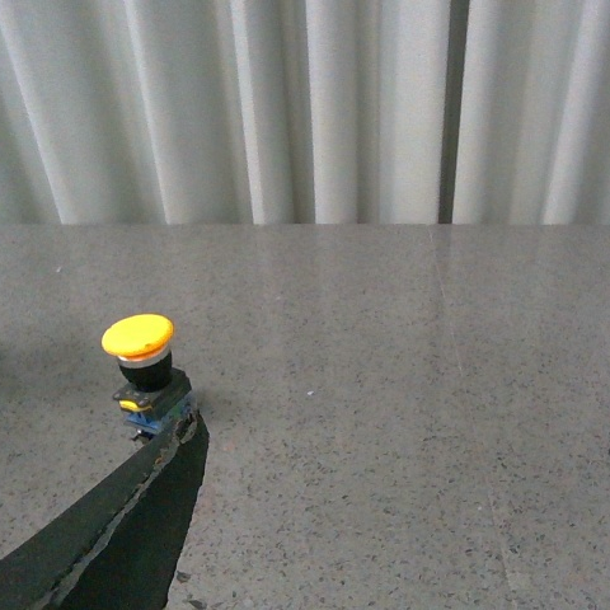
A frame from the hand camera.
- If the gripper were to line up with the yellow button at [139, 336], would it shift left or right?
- Left
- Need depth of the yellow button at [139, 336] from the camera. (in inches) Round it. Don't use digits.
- Eleven inches
